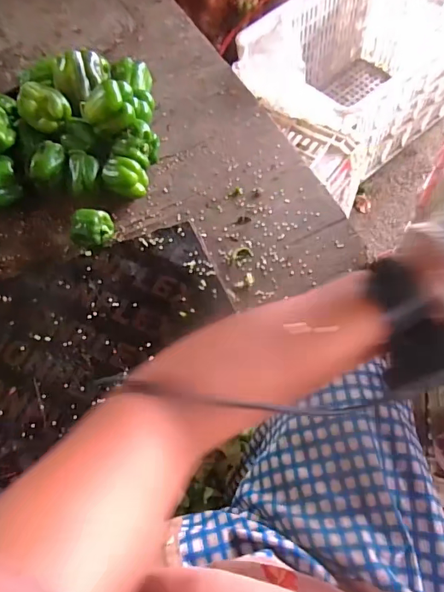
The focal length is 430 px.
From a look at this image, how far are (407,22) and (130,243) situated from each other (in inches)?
39.75

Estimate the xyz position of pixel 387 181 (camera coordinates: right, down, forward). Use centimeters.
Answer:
(42.8, -29.0, 114.2)

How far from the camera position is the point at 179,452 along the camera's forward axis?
0.881 ft

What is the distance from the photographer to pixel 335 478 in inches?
16.93

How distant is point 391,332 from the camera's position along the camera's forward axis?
28.8 centimetres

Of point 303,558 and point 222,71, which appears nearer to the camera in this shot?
point 303,558

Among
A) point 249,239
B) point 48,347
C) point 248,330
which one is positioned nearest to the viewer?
point 248,330

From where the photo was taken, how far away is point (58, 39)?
3.018 ft

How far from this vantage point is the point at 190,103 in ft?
2.751

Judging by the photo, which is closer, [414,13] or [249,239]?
[249,239]

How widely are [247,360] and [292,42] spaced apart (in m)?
0.726

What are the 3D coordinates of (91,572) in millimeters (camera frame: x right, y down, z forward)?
(-60, 128, 191)

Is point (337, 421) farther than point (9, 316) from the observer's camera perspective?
No

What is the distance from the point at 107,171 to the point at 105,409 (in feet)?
1.714

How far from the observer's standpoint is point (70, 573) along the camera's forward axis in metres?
0.181

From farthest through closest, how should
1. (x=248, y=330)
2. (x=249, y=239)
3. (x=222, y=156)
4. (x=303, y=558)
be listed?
(x=222, y=156)
(x=249, y=239)
(x=303, y=558)
(x=248, y=330)

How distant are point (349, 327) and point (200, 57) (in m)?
0.784

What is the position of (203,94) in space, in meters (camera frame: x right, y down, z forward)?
(-0.034, -0.365, 0.841)

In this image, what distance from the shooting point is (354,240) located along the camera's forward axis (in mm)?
691

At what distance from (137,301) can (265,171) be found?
309mm

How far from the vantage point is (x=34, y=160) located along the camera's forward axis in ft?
2.362

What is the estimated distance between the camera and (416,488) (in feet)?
1.375

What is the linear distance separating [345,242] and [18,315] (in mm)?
507
